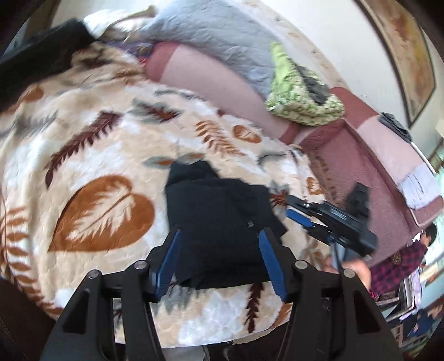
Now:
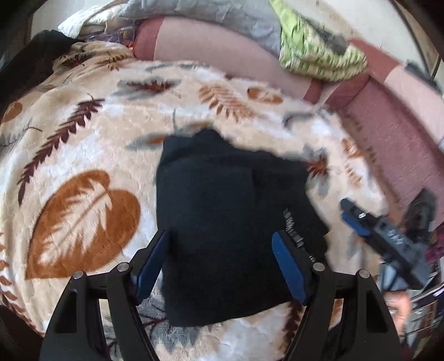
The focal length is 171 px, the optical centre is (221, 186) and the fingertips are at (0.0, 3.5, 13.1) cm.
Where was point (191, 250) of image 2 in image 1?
[193, 245]
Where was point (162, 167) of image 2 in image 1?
[170, 183]
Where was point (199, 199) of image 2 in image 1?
[200, 208]
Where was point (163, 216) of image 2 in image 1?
[173, 218]
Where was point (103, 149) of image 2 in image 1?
[125, 160]
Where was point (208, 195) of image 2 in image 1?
[206, 207]
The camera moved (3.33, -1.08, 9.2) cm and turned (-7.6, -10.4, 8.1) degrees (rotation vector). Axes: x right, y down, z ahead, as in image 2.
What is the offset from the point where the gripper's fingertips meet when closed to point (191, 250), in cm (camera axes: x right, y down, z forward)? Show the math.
Same point in image 1: (193, 245)
Lens distortion: small
Without the rotation = (193, 245) rotated by (7.6, 10.4, -8.1) degrees = (231, 221)
Shift in x = 231 - 191 = 40 px
Pixels from centre = 231 - 221 = 10 px
Depth = (focal length · move right - pixels from centre · move ahead) / shift = (171 · 3.33 - 10 · 9.2) / 40 = (569.43 - 92) / 40 = 477.43 / 40 = 11.9 cm
Right of the camera ≈ -2.2 cm
Down from the camera ≈ 4.8 cm
From the fingertips = (right, down, depth) - fingertips = (-2.2, 4.8, 11.9) - (0.0, 3.5, 13.1) = (-2.2, 1.3, -1.2) cm
Is that point where the fingertips would close? maybe
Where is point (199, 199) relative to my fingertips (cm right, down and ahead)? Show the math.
Same point in image 1: (200, 208)
Lens distortion: small
Without the rotation = (200, 208) rotated by (7.6, 10.4, -8.1) degrees = (233, 186)
Shift in x = 233 - 199 = 34 px
Pixels from centre = 233 - 221 = 12 px
Depth = (focal length · move right - pixels from centre · move ahead) / shift = (171 · 3.33 - 12 · 9.2) / 34 = (569.43 - 110.4) / 34 = 459.03 / 34 = 13.5 cm
Right of the camera = (x - centre x) · depth / focal length = (199 - 221) · 13.5 / 171 = -1.7 cm
Down from the camera = (y - centre y) · depth / focal length = (199 - 186) · 13.5 / 171 = 1.0 cm
From the fingertips = (right, down, depth) - fingertips = (-1.7, 1.0, 13.5) - (0.0, 3.5, 13.1) = (-1.7, -2.5, 0.4) cm
Is that point where the fingertips would close? no
